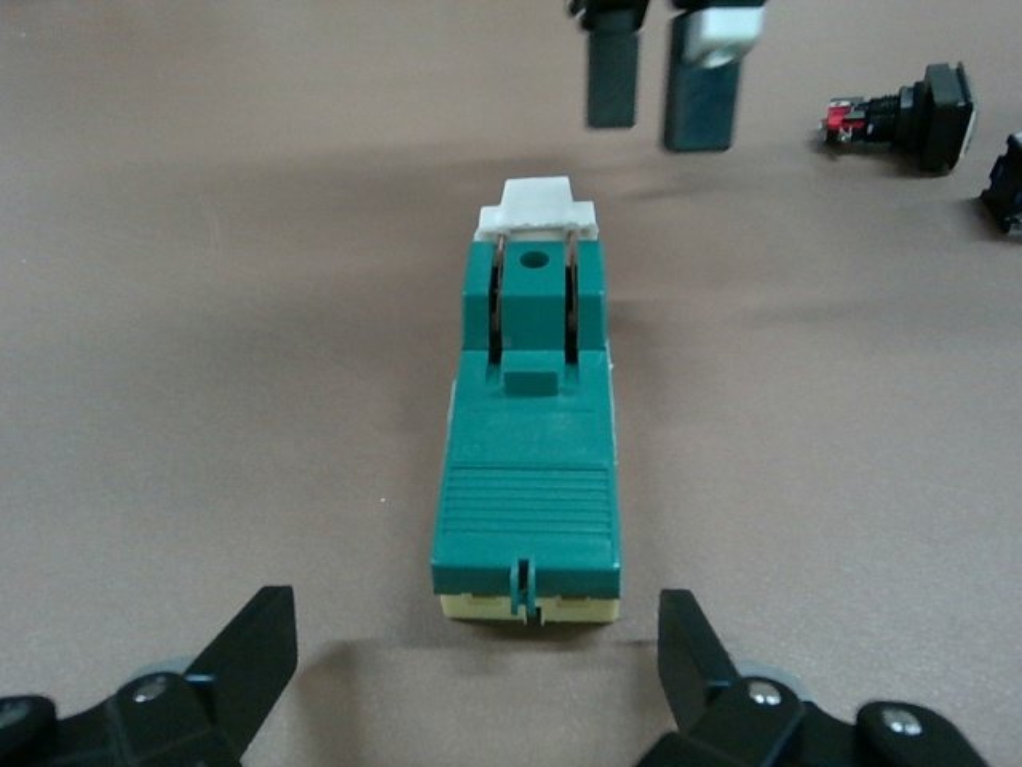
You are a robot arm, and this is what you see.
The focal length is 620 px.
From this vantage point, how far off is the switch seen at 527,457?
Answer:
Measured from the camera, the switch seen at 527,457 is 0.153 metres away.
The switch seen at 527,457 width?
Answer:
The switch seen at 527,457 has a width of 0.044 metres.
